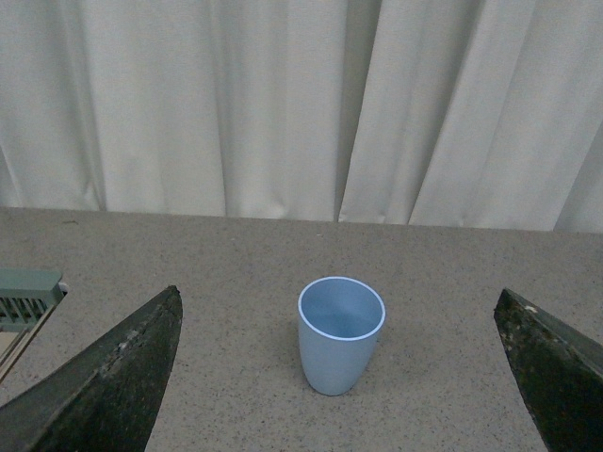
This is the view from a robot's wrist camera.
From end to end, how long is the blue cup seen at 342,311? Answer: 11.4 centimetres.
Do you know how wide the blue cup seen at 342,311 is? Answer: 7.0 centimetres.
